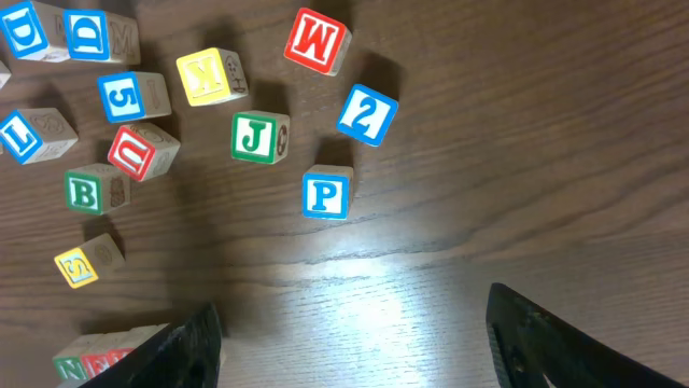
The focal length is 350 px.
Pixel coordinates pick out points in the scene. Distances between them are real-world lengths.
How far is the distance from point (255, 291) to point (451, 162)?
189 mm

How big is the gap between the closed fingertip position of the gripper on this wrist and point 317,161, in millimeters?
171

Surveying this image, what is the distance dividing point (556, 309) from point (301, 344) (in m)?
0.204

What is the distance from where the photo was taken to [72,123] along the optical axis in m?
0.277

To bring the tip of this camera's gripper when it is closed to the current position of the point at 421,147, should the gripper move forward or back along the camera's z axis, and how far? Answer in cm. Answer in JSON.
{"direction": "forward", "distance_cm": 14.6}

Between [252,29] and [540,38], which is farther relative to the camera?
[252,29]

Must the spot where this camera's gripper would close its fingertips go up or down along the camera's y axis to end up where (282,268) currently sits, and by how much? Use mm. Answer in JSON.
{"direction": "down", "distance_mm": 27}

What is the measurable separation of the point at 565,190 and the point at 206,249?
0.274 meters

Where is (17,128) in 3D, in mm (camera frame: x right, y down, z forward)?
(-235, -46, 251)

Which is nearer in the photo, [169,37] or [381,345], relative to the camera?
[169,37]

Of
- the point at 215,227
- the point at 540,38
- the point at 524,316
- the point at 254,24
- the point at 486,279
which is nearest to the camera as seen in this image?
the point at 524,316

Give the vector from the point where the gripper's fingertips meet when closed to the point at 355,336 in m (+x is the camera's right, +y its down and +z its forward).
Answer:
(0.012, 0.086, 0.196)

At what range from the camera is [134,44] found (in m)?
0.246

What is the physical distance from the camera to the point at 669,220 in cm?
22.9

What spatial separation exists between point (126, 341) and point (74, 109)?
201mm

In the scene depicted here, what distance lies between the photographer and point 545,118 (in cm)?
22.4

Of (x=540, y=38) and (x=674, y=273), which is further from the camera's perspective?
(x=674, y=273)

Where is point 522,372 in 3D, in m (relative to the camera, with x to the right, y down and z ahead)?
(0.042, 0.042, 0.080)

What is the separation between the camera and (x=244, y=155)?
23.0cm

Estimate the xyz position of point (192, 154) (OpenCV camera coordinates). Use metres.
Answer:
(-0.115, -0.029, 0.268)

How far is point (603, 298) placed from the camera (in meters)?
0.249

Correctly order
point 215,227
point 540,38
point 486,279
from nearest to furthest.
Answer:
1. point 540,38
2. point 486,279
3. point 215,227

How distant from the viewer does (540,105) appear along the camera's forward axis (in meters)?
0.222

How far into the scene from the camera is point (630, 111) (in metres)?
0.215

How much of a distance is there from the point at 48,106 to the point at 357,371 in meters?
0.334

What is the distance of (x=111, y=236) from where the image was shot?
0.988 ft

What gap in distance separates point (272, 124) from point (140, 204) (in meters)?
0.149
